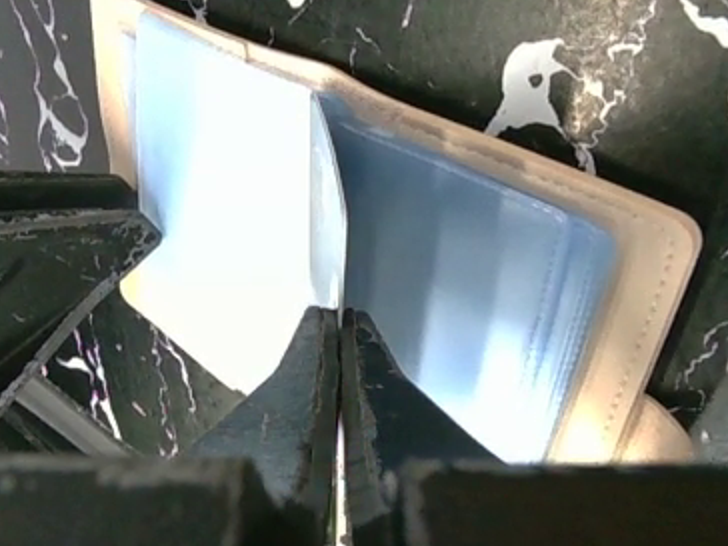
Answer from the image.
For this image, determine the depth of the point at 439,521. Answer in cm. 3.4 cm.
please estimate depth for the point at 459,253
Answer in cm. 15.7 cm.
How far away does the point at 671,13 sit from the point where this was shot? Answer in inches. 4.7 in.
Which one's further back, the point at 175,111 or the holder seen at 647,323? The point at 175,111.
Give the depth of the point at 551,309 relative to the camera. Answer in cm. 14.8 cm.
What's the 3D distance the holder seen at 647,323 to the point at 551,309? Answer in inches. 0.7 in.
